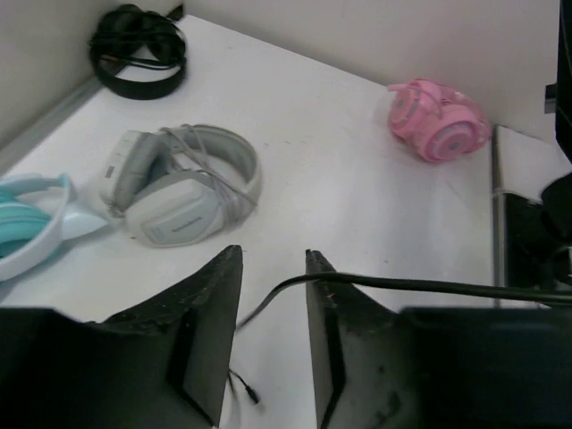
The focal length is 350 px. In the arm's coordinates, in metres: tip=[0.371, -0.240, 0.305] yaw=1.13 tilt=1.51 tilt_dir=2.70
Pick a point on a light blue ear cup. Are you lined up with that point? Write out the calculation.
Light blue ear cup: pixel (22, 221)
Spot straight below the gripper: (239, 387)
Offset right in the picture ≈ -0.243 m
Offset up in the picture ≈ 0.134 m
Picture right, in the arm's axes = (cos(yaw), sin(yaw)) = (cos(1.13), sin(1.13)) = (0.427, 0.904)
Picture up, in the arm's axes = (-sin(yaw), cos(yaw)) = (-0.904, 0.427)
Move = offset right · picture right + offset up · picture up = -0.243 · (0.427, 0.904) + 0.134 · (-0.904, 0.427) = (-0.225, -0.162) m
New position = tip + move = (0.371, -0.240) + (-0.225, -0.162) = (0.146, -0.402) m
Length of the move = √((-0.225)² + (-0.162)²) = 0.277 m
Lined up (within 0.02 m)? 0.277 ≥ 0.02, so no
